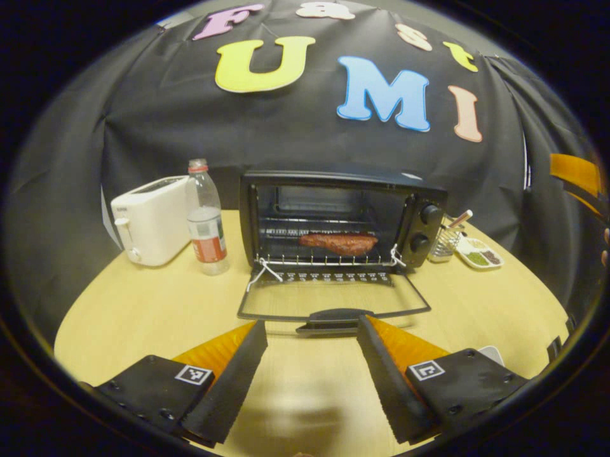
The surface at (233, 88) lies at roughly 48.0 cm from the camera.
Between the surface at (338, 271) and the counter at (152, 317), the distance is 37.3 cm.
In camera coordinates, the counter at (152, 317) has a depth of 24.3 cm.
